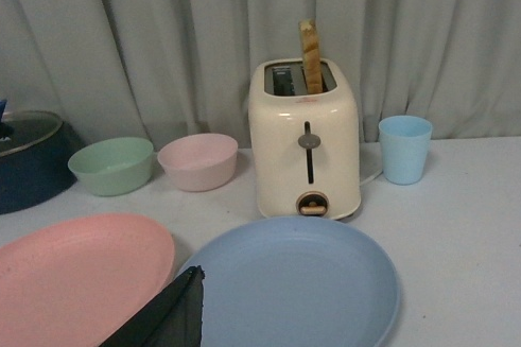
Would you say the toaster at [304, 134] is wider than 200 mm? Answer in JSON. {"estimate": false}
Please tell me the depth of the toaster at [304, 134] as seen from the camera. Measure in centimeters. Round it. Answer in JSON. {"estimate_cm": 47}
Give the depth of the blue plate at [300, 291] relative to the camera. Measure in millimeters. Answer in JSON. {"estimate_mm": 442}
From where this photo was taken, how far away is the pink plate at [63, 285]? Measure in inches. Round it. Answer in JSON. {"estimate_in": 18}
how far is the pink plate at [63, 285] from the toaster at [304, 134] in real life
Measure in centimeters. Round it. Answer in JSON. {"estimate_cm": 31}
